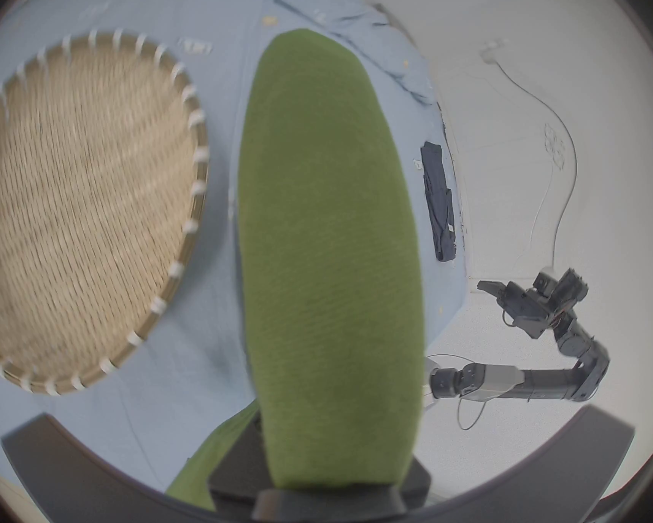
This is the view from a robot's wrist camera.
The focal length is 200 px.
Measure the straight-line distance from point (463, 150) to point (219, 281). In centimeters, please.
Roughly 123.4 cm in a straight line.

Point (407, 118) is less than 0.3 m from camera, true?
nope

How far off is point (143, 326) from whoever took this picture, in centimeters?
9.1 cm or so.

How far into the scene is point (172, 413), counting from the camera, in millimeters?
Estimated at 143 mm.

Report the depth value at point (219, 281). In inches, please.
Somewhere near 7.5 in.

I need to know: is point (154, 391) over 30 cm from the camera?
nope

